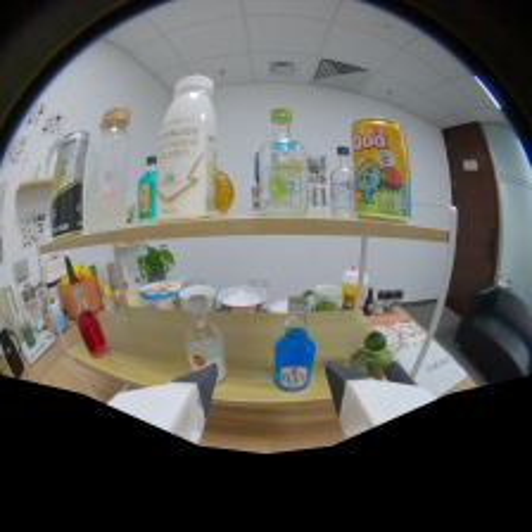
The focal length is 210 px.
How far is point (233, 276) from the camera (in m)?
2.10
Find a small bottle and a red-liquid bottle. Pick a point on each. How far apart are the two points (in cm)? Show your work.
Small bottle: pixel (295, 352), depth ≈ 17.5 cm
Red-liquid bottle: pixel (98, 343), depth ≈ 19.8 cm
Gap across the image ≈ 25.9 cm
Depth gap = 19.8 - 17.5 = 2.3 cm
Distance = √(gap across the image² + depth gap²) = √(25.9² + 2.3²) = 26.0 cm
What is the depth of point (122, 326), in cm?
28.9
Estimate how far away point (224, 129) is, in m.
1.71
